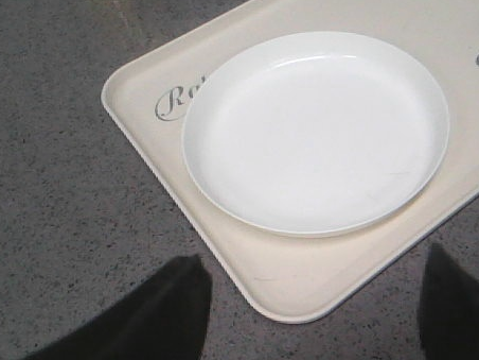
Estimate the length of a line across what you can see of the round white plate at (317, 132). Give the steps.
True span ≈ 18.3 cm
Edges: (182, 134), (447, 134)
Span in the image = 447 - 182 = 265 px
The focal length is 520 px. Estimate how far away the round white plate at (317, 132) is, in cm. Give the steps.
Distance = focal length · true span / span in the image = 520 · 18.3 / 265 = 35.9 cm
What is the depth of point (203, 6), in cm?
48.7
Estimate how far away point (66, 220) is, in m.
0.353
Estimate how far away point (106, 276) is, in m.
0.325
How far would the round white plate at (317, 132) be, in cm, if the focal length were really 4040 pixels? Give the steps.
Distance = focal length · true span / span in the image = 4040 · 18.3 / 265 = 279.0 cm
